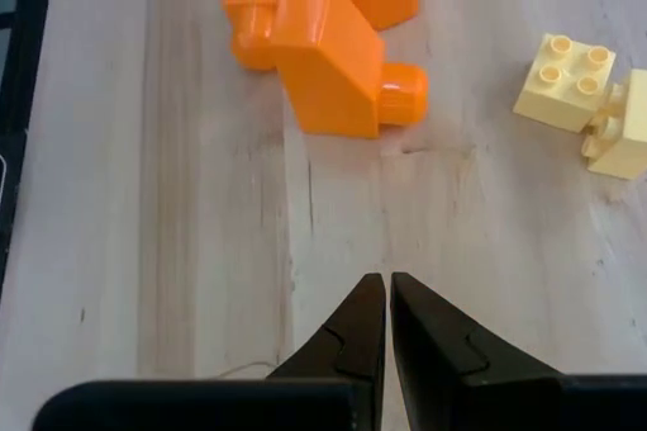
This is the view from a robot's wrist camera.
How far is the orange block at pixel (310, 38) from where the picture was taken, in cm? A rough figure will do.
14 cm
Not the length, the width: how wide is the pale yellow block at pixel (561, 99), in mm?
32 mm
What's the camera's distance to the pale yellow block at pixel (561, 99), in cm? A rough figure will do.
17 cm
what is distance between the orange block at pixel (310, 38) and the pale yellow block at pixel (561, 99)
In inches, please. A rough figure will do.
4 in
